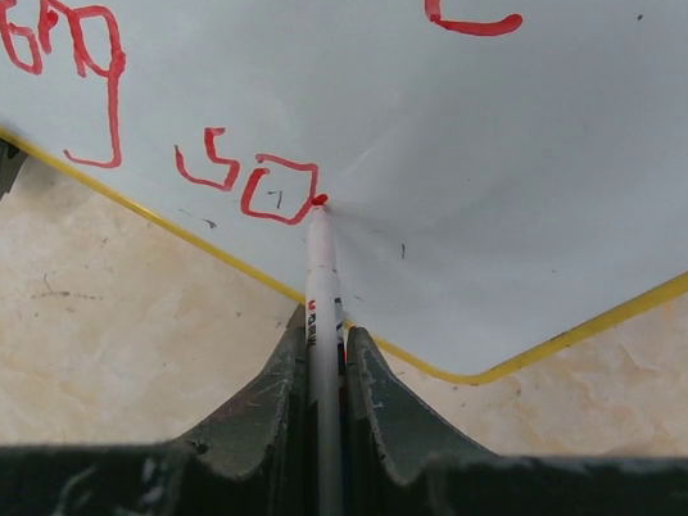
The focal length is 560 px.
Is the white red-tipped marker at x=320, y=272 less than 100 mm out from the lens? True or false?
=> false
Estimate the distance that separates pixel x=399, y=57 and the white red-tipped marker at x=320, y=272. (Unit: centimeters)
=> roughly 6.0 cm
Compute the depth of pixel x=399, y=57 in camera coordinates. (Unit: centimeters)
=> roughly 13.0 cm
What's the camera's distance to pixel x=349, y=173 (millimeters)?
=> roughly 167 mm
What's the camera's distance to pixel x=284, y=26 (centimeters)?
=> roughly 13.5 cm
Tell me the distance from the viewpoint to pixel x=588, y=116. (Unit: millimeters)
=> roughly 124 mm
